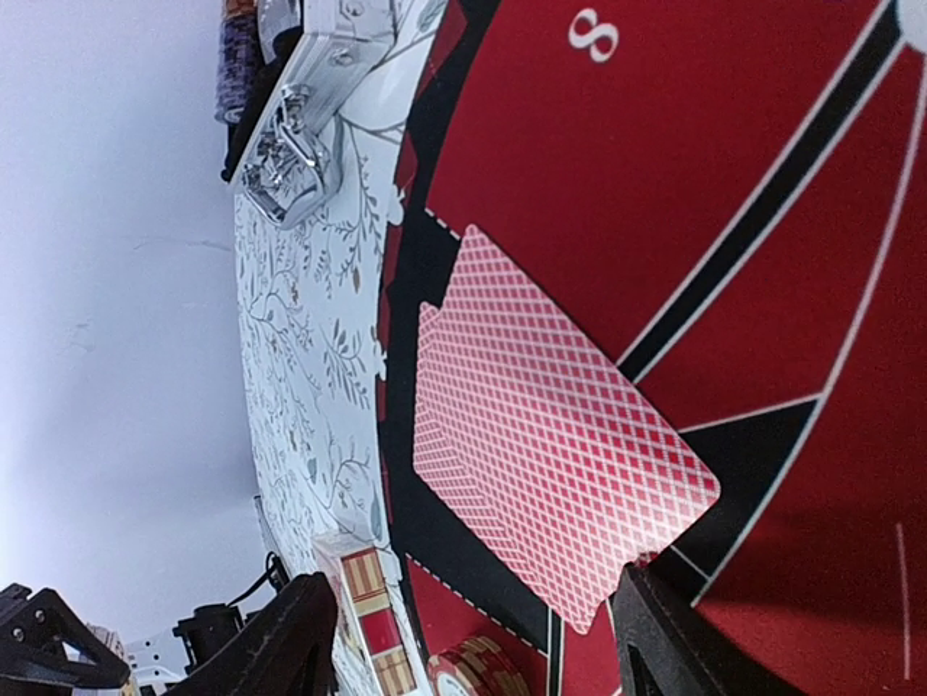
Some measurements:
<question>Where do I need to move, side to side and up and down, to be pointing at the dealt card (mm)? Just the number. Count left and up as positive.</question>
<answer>[-19, +16]</answer>
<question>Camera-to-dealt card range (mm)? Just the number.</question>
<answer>110</answer>
